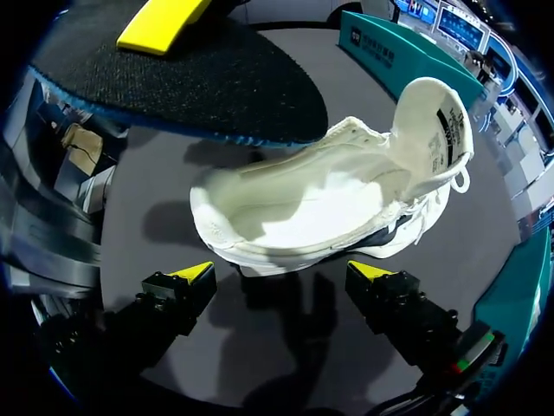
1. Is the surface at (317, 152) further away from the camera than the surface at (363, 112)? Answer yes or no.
No
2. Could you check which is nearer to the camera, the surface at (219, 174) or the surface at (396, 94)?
Should be the surface at (219, 174).
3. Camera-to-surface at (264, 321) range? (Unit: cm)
It's roughly 16.4 cm from the lens.
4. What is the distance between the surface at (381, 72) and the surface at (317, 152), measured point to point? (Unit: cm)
approx 37.7 cm
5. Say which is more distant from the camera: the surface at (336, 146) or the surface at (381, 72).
The surface at (381, 72) lies farther out.
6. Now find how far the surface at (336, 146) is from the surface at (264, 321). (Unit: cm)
My estimate is 18.3 cm.
